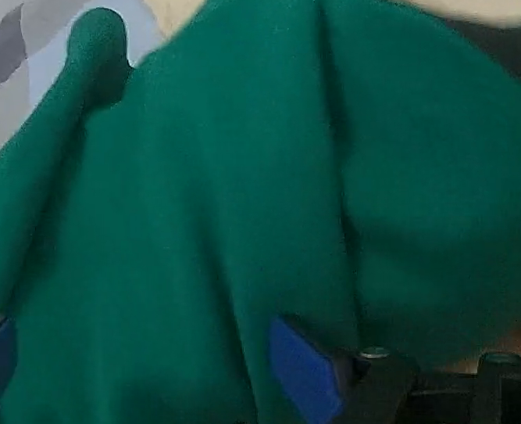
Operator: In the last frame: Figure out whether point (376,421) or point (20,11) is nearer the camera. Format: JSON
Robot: {"result": "point (376,421)"}
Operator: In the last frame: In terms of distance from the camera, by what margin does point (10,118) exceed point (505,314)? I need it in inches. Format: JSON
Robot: {"result_in": 14.4}
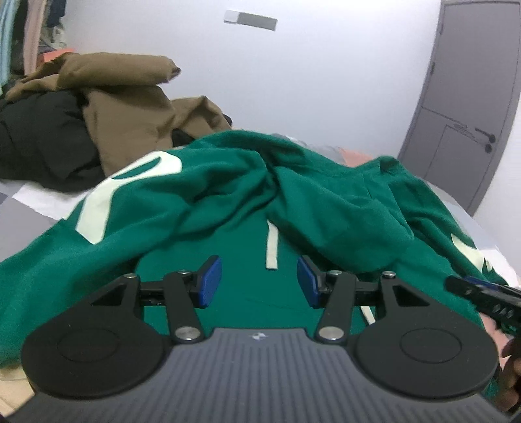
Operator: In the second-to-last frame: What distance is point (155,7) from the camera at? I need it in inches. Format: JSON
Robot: {"result_in": 18.5}
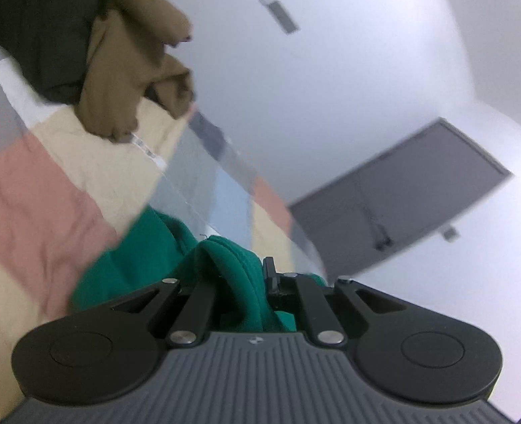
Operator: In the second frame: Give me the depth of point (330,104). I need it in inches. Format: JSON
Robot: {"result_in": 57.8}
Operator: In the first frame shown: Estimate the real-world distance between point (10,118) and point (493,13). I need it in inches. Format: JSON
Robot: {"result_in": 17.9}
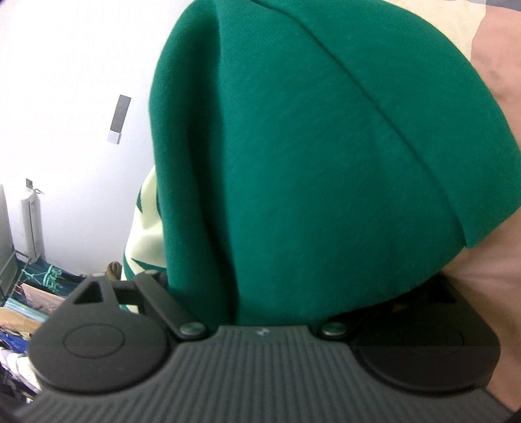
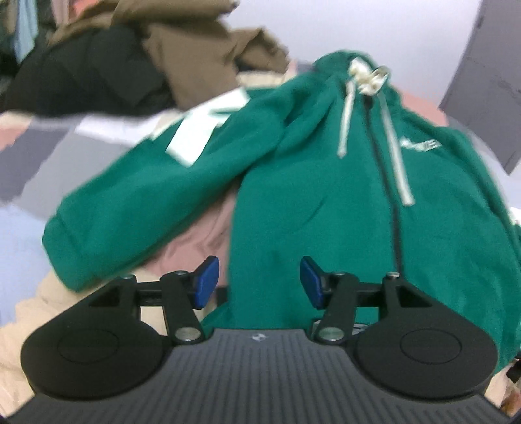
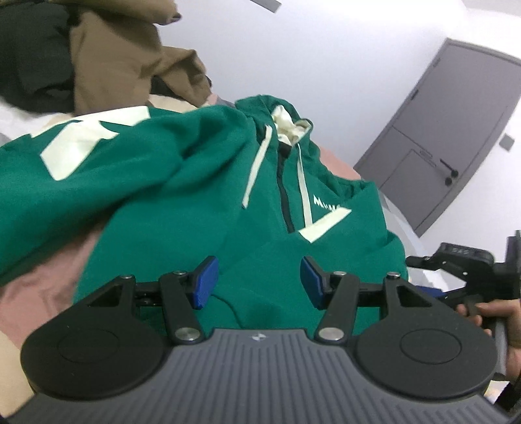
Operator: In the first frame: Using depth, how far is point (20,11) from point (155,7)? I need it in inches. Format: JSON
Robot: {"result_in": 12.3}
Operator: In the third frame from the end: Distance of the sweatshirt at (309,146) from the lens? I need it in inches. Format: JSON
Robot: {"result_in": 2.4}
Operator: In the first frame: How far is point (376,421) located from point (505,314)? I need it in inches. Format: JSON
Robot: {"result_in": 4.2}
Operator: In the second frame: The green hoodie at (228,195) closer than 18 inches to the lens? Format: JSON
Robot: {"result": true}
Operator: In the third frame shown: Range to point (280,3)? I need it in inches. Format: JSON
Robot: {"result_in": 46.2}
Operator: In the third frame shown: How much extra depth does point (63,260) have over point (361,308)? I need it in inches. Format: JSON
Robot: {"result_in": 6.0}
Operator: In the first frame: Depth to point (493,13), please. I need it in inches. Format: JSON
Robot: {"result_in": 10.2}
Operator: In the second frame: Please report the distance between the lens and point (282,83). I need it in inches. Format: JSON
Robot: {"result_in": 54.9}
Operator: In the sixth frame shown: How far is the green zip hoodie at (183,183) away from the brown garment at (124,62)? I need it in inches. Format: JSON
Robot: {"result_in": 11.0}
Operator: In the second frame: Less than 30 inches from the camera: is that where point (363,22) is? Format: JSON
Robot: {"result": false}
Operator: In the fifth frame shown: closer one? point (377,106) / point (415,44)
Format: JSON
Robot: {"result": "point (377,106)"}
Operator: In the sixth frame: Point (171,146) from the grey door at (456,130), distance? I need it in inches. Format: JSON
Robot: {"result_in": 65.5}
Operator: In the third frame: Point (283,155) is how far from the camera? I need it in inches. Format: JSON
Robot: {"result_in": 77.2}
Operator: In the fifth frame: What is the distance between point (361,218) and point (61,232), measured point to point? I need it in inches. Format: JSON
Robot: {"result_in": 13.4}
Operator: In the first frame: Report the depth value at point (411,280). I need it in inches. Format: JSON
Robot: {"result_in": 6.3}
